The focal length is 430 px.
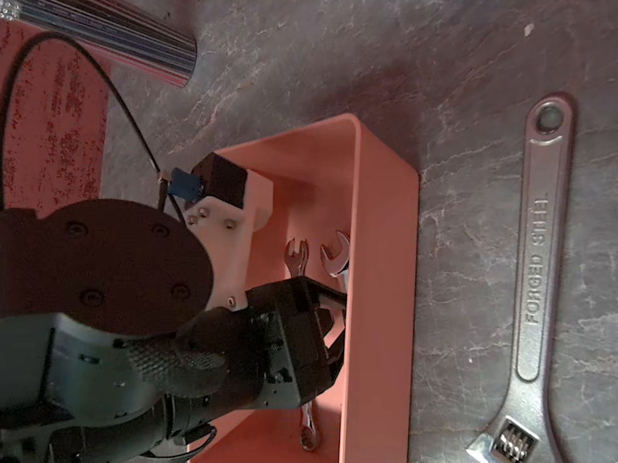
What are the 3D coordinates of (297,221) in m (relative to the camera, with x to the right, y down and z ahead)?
(-0.008, -0.007, 0.400)

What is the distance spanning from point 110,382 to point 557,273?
0.763 feet

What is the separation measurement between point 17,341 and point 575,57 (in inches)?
11.94

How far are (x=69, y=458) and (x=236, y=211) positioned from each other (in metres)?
0.149

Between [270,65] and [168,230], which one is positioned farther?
[270,65]

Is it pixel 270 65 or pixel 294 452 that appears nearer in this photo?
pixel 294 452

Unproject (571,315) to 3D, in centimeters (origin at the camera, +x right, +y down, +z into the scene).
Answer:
(15.3, 4.5, 23.2)

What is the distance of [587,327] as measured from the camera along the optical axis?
0.225m

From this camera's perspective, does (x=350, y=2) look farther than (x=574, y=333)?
Yes

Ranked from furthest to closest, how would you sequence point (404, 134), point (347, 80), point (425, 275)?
point (347, 80)
point (404, 134)
point (425, 275)

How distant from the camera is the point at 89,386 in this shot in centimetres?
15.9

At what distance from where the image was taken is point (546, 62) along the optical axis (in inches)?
10.43

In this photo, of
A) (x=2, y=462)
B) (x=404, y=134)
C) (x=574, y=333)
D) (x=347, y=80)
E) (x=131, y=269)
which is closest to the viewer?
(x=131, y=269)

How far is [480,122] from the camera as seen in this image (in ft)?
0.954

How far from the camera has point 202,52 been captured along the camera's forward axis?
1.852ft

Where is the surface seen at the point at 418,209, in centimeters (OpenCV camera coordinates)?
(8.3, -1.5, 31.5)

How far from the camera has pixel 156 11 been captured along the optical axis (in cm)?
66.7

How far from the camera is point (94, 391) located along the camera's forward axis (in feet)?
0.527

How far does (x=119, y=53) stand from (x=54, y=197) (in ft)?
1.081

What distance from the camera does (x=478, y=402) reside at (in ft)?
0.858

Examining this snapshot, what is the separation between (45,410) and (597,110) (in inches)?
12.01

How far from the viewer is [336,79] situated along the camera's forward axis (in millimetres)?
394
